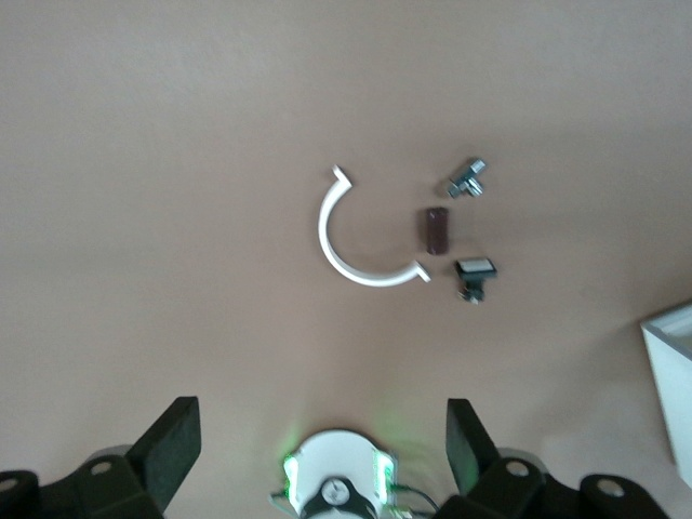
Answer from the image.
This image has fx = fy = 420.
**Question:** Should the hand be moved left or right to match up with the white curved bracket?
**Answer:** right

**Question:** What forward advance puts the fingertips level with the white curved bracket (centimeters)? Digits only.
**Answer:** 43.4

